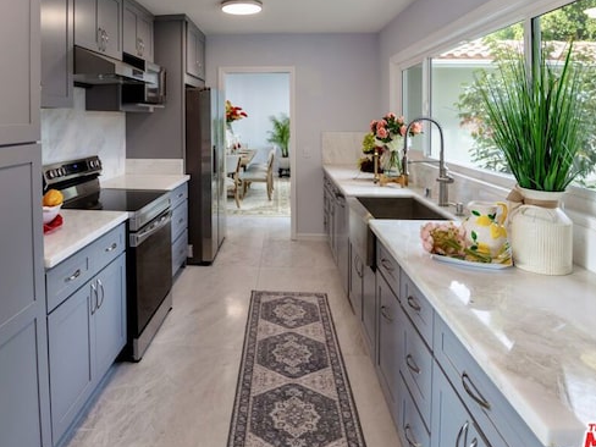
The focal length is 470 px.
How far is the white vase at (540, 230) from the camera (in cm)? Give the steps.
Edge pixels: (540, 191), (540, 274)
Real span ≈ 27.8 cm
Span in the image = 274 - 191 = 83 px
Distance from the camera = focal length · real span / span in the image = 470 · 27.8 / 83 = 157.4 cm
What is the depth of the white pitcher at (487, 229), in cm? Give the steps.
Edge pixels: (491, 202), (491, 258)
Real span ≈ 19.8 cm
Span in the image = 258 - 202 = 56 px
Distance from the camera = focal length · real span / span in the image = 470 · 19.8 / 56 = 166.2 cm
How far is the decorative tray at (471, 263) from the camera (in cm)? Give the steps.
Edge pixels: (431, 258), (512, 266)
Real span ≈ 28.0 cm
Span in the image = √((512 - 431)² + (266 - 258)²) = 81 px
Distance from the camera = focal length · real span / span in the image = 470 · 28.0 / 81 = 162.5 cm
